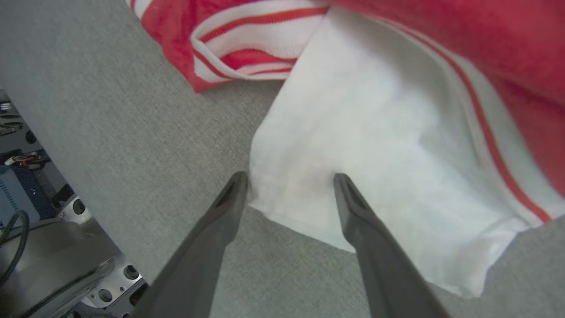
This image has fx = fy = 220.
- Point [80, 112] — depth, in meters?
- 0.133 m.
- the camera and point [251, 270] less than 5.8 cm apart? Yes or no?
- No.
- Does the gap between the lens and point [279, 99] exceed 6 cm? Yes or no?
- Yes.
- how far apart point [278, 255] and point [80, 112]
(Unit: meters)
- 0.151 m.
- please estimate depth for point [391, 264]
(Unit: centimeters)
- 6.2 cm.
